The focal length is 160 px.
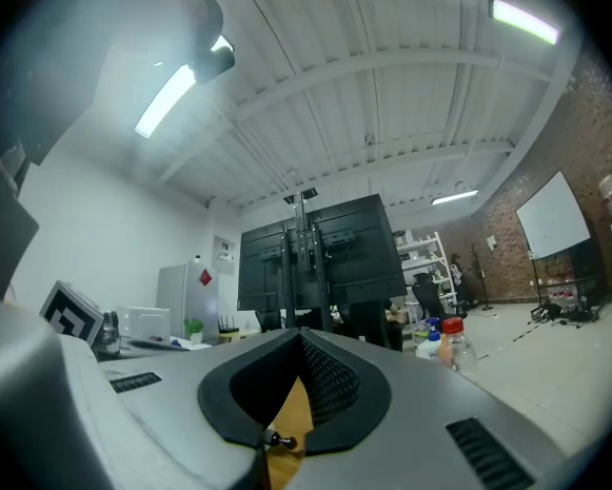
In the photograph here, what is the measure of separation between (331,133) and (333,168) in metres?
0.70

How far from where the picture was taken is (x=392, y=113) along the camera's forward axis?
1.70 meters

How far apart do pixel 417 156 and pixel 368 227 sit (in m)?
2.45

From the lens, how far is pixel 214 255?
2468 millimetres

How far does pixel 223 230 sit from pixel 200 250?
1.941ft

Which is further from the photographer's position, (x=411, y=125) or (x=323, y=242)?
(x=411, y=125)

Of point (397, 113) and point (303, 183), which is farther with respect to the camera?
point (303, 183)

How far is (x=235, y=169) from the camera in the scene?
7.799ft

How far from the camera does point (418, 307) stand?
8.364ft

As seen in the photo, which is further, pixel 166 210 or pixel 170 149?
pixel 166 210

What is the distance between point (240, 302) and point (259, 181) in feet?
7.37

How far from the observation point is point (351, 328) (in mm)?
1615

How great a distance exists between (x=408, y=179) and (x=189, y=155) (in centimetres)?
409.7

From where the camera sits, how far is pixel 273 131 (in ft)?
6.16

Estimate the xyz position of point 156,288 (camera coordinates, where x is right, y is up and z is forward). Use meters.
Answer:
(-2.011, -0.579, 1.617)

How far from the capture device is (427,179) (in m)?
3.08

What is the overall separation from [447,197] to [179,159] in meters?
5.19

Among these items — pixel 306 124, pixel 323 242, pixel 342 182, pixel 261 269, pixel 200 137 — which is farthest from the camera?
pixel 342 182

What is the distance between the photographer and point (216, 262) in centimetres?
247.0

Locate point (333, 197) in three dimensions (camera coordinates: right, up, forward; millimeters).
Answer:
(619, 1069, 3487)

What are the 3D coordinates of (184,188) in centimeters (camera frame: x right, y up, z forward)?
(-221.4, 105.5, 240.3)

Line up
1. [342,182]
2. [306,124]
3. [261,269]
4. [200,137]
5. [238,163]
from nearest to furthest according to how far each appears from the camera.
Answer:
[261,269]
[200,137]
[306,124]
[238,163]
[342,182]

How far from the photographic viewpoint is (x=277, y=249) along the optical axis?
117.6 cm
